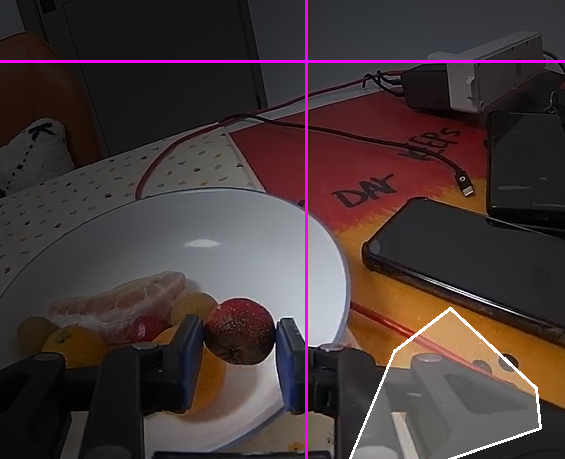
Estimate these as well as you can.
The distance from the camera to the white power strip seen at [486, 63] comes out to 38cm.
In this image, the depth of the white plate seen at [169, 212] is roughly 30cm.
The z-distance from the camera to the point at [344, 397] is 8cm.
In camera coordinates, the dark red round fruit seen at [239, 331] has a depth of 13cm.
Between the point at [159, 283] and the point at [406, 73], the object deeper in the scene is the point at [406, 73].
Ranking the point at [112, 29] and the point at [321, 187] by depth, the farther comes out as the point at [112, 29].
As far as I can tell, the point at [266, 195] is 28cm from the camera.
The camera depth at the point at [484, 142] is 39cm.
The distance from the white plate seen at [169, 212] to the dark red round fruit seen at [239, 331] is 19cm.
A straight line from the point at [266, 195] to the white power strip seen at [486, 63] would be 26cm long.
